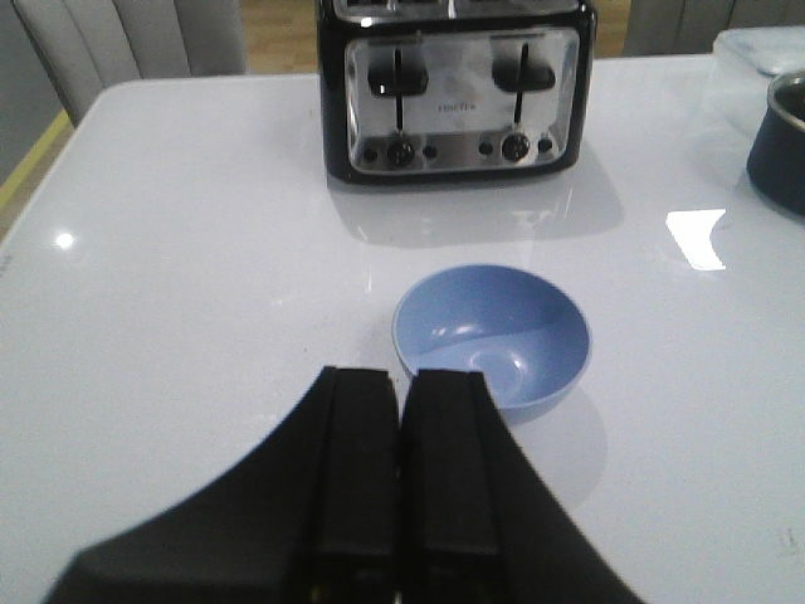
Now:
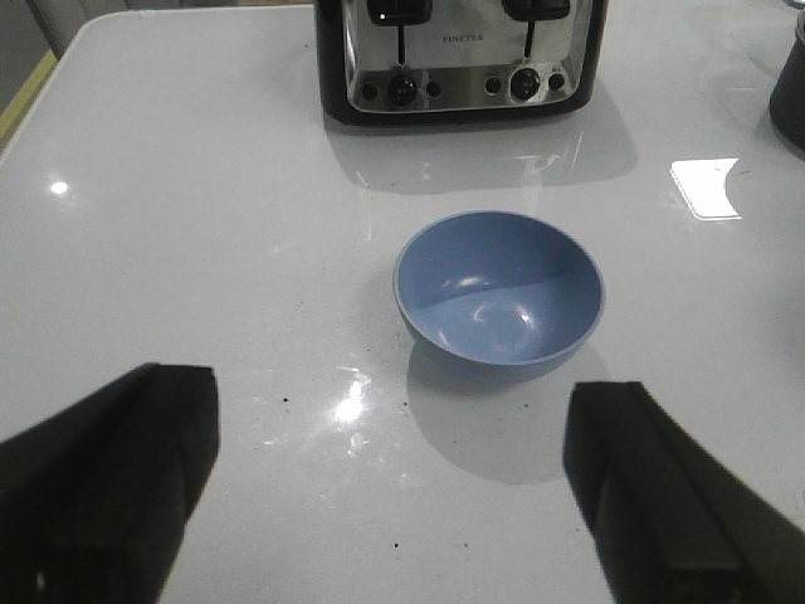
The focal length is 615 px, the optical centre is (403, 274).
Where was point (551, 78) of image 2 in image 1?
[540, 142]
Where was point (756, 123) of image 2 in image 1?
[736, 181]
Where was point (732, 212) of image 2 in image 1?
[717, 262]
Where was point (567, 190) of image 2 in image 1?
[558, 244]
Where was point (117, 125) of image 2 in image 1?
[133, 186]
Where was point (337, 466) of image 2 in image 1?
hidden
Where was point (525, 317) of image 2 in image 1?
[518, 363]
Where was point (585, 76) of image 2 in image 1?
[572, 140]
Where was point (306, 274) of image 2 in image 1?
[309, 324]
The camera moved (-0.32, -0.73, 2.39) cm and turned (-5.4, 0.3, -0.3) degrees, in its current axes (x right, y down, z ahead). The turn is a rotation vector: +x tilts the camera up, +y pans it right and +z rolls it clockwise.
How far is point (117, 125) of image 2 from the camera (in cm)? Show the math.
Match in image 1: (133, 186)
Lens distortion: small
With the camera's turn undone = (133, 186) rotated by (5.4, -0.3, 0.3) degrees = (125, 124)
Parallax in x = 125 − 117 = 8 px, too small to triangulate
Estimated depth ≈ 62.7 cm
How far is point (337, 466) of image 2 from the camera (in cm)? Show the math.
Match in image 1: hidden, so can't triangulate
Estimated depth ≈ 37.1 cm
